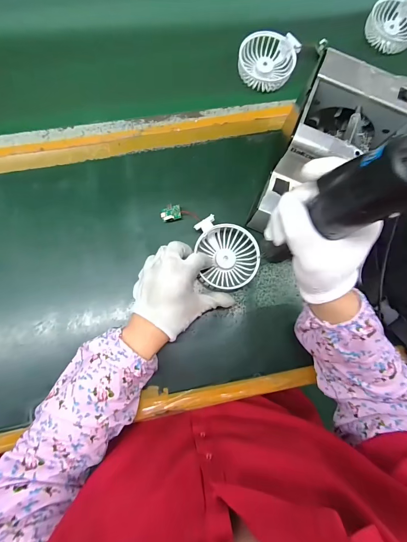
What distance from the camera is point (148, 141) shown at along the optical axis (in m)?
0.455

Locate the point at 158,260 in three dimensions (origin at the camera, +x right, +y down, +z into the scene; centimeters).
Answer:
(-5.8, -1.4, 37.8)

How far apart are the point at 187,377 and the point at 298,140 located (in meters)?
0.323

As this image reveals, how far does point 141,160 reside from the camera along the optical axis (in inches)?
17.71

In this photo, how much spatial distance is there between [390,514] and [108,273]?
38.8 centimetres

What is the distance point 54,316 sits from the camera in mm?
412

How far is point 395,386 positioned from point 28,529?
0.373 metres

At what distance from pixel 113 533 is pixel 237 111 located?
0.536m

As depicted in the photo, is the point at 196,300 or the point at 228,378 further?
the point at 228,378

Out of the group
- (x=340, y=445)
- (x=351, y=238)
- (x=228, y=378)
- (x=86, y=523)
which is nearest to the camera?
(x=351, y=238)

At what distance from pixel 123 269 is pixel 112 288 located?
3.1cm

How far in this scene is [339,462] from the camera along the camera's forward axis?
0.264 meters

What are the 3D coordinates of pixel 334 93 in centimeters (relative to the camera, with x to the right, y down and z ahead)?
(15.0, -20.4, 34.1)

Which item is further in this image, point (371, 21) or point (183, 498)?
point (371, 21)

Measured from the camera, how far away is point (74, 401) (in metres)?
0.333

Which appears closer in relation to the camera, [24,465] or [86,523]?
[86,523]

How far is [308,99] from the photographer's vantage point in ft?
1.058

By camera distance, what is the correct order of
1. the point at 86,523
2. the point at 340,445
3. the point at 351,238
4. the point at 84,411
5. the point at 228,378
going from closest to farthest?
the point at 351,238 → the point at 86,523 → the point at 340,445 → the point at 84,411 → the point at 228,378

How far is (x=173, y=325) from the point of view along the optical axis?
1.171 feet

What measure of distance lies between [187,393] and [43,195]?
0.354 m

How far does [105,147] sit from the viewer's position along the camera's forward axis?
45.3 cm

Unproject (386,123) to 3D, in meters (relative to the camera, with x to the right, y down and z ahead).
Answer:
(0.212, -0.171, 0.345)

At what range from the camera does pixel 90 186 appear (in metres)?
0.451
